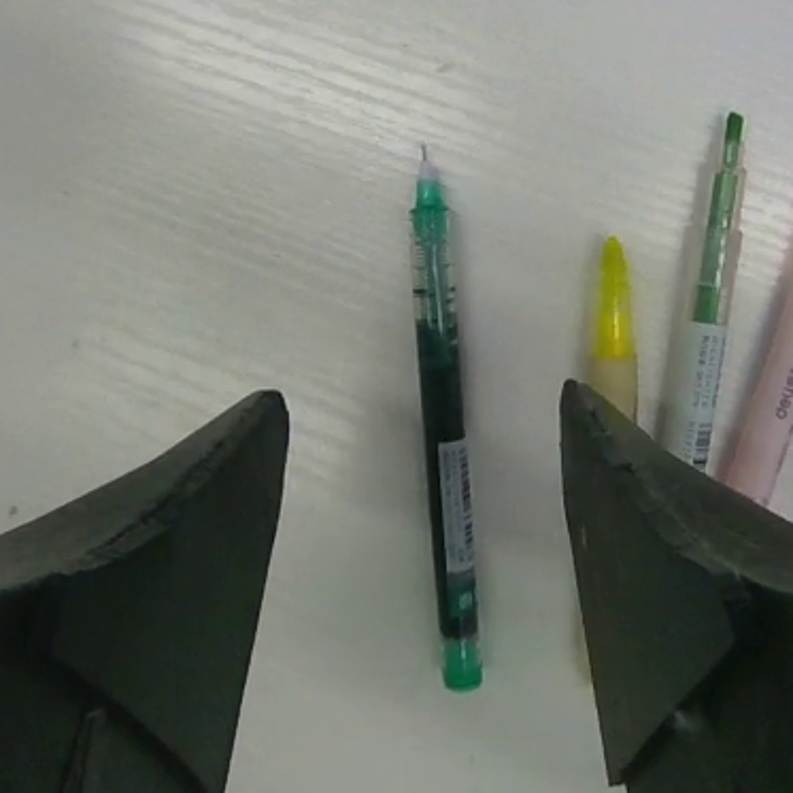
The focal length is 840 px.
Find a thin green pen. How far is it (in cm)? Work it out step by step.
Pixel: (434, 281)
Edges: (423, 147), (464, 690)
Size in pixels = √((464 − 423)² + (690 − 147)²) = 545 px
Physical size ≈ 12.4 cm
Distance from the camera = focal length × physical size ÷ size in pixels = 840 × 12.4 ÷ 545 = 19.1 cm
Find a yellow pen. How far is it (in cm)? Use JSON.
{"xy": [613, 336], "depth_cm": 18.5}
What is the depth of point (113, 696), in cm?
7.5
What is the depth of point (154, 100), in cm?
19.1
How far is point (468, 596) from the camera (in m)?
0.189
